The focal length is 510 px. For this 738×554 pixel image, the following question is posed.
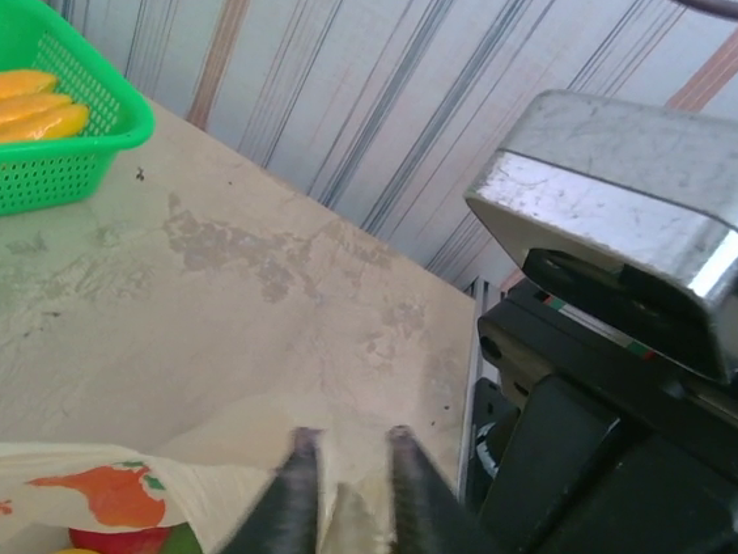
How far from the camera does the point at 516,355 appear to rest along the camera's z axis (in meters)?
0.13

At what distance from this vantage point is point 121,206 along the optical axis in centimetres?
50.3

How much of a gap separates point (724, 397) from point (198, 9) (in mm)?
725

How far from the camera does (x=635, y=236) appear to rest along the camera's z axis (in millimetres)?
67

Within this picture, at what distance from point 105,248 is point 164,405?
169 millimetres

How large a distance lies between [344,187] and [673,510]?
676 mm

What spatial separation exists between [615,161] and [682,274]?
0.73 inches

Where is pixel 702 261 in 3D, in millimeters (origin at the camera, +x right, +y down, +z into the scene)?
(40, -2, 62)

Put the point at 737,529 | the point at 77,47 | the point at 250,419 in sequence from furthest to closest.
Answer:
1. the point at 77,47
2. the point at 250,419
3. the point at 737,529

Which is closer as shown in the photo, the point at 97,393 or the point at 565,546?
the point at 565,546

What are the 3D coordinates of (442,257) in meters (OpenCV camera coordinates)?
(0.109, -0.029, 0.767)

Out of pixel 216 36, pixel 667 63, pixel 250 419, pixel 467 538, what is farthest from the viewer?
pixel 216 36

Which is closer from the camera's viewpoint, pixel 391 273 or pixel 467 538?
pixel 467 538

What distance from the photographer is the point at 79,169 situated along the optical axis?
43.2 centimetres

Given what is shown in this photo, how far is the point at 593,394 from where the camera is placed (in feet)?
0.37

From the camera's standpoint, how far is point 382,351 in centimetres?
55.0

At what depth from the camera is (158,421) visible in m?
0.37

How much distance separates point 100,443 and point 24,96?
0.34 metres

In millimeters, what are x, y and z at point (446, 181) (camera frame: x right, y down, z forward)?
(106, -130, 705)

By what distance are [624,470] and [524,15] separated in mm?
602

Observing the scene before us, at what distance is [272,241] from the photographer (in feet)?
1.92

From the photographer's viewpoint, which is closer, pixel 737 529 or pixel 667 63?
pixel 737 529

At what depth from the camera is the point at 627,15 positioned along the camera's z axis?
22.33 inches
